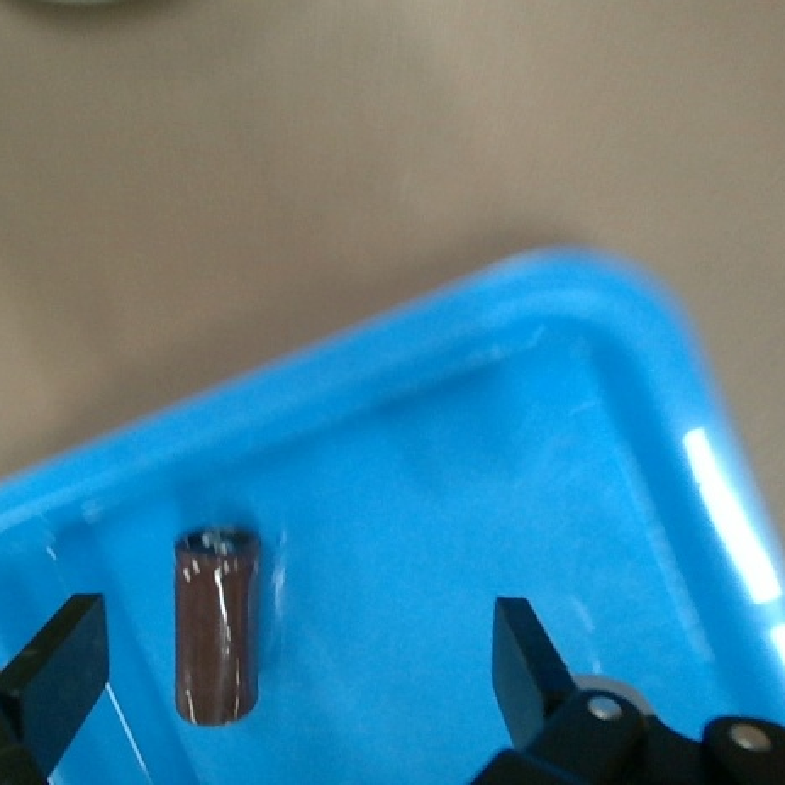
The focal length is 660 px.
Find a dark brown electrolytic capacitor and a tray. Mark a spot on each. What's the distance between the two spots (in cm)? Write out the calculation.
Dark brown electrolytic capacitor: at (217, 560), depth ~ 21.2 cm
Tray: at (517, 436), depth ~ 20.8 cm
Gap in the image plane ~ 10.4 cm
Depth gap = 21.2 - 20.8 = 0.4 cm
Straight-line distance = sqrt(gap in the image plane**2 + depth gap**2) = sqrt(10.4**2 + 0.4**2) = 10.4 cm
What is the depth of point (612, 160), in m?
0.20
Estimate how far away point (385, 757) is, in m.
0.23
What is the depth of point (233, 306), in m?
0.23
